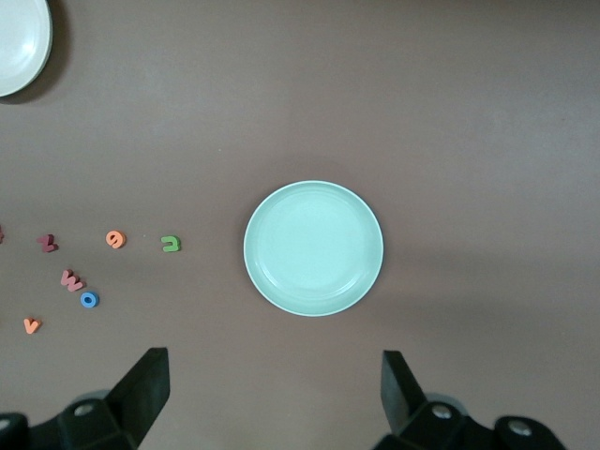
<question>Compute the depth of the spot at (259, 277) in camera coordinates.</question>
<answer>It's about 53.5 cm away.</answer>
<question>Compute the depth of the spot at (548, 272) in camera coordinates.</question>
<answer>It's about 52.9 cm away.</answer>
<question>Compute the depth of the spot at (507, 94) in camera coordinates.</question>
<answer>It's about 48.7 cm away.</answer>
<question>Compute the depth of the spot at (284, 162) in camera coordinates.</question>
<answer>It's about 51.9 cm away.</answer>
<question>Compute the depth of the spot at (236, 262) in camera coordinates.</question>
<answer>It's about 55.0 cm away.</answer>
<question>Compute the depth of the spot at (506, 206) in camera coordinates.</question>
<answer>It's about 51.5 cm away.</answer>
